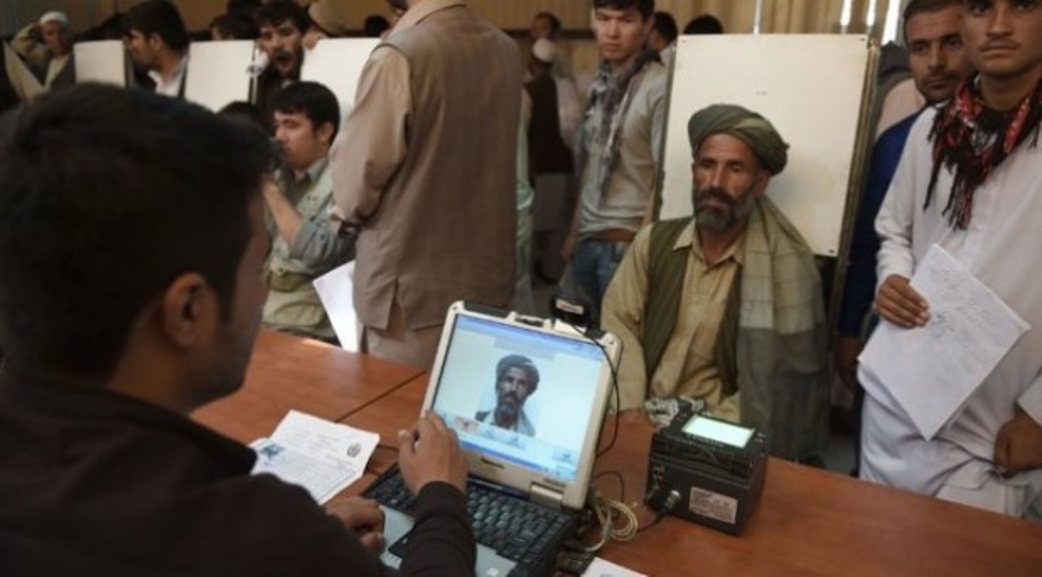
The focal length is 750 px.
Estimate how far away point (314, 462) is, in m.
1.316
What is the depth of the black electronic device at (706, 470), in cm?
113.2
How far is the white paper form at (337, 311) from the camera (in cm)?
206.1
